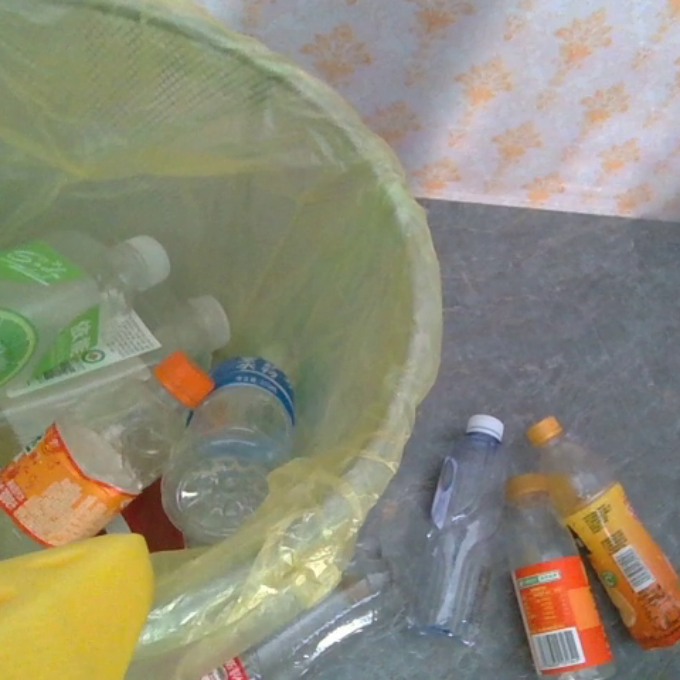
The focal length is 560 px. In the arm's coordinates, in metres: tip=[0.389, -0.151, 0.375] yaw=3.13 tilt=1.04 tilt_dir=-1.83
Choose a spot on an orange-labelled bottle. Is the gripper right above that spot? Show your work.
Orange-labelled bottle: at (659, 609)
Spot straight below the gripper: (306, 602)
Gap right in the image: about 0.326 m
Gap up in the image: about 0.024 m
Image right, in the arm's axes = (cos(yaw), sin(yaw)) = (cos(3.13), sin(3.13)) = (-1.000, 0.012)
Image up, in the arm's axes = (-sin(yaw), cos(yaw)) = (-0.012, -1.000)
Move = gap right * image right + gap up * image up = 0.326 * (-1.000, 0.012) + 0.024 * (-0.012, -1.000) = (-0.326, -0.020) m
Goal = tip + move = (0.389, -0.151) + (-0.326, -0.020) = (0.063, -0.171) m
Distance to move = sqrt((-0.326)^2 + (-0.020)^2) = 0.327 m
Lined up (within 0.02 m)? 0.327 >= 0.02, so no
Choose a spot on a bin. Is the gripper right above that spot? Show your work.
Bin: at (125, 116)
Spot straight below the gripper: (306, 602)
Gap right in the image: about -0.107 m
Gap up in the image: about 0.222 m
Image right, in the arm's axes = (cos(yaw), sin(yaw)) = (cos(3.13), sin(3.13)) = (-1.000, 0.012)
Image up, in the arm's axes = (-sin(yaw), cos(yaw)) = (-0.012, -1.000)
Move = gap right * image right + gap up * image up = -0.107 * (-1.000, 0.012) + 0.222 * (-0.012, -1.000) = (0.104, -0.223) m
Goal = tip + move = (0.389, -0.151) + (0.104, -0.223) = (0.493, -0.374) m
Distance to move = sqrt(0.104^2 + (-0.223)^2) = 0.246 m
Lined up (within 0.02 m)? 0.246 >= 0.02, so no
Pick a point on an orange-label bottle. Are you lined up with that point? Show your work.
Orange-label bottle: at (565, 631)
Spot straight below the gripper: (306, 602)
Gap right in the image: about 0.234 m
Gap up in the image: about 0.007 m, after correcting for the viewing angle (in raw pixels, the point is below the landing spot)
Image right, in the arm's axes = (cos(yaw), sin(yaw)) = (cos(3.13), sin(3.13)) = (-1.000, 0.012)
Image up, in the arm's axes = (-sin(yaw), cos(yaw)) = (-0.012, -1.000)
Move = gap right * image right + gap up * image up = 0.234 * (-1.000, 0.012) + 0.007 * (-0.012, -1.000) = (-0.234, -0.004) m
Goal = tip + move = (0.389, -0.151) + (-0.234, -0.004) = (0.155, -0.155) m
Distance to move = sqrt((-0.234)^2 + (-0.004)^2) = 0.234 m
Lined up (within 0.02 m)? 0.234 >= 0.02, so no
